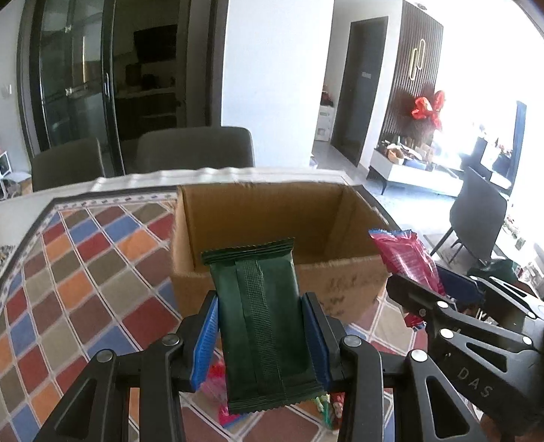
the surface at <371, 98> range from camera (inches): 95.4
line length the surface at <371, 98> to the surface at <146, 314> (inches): 121.8
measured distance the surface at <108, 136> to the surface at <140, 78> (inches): 83.9
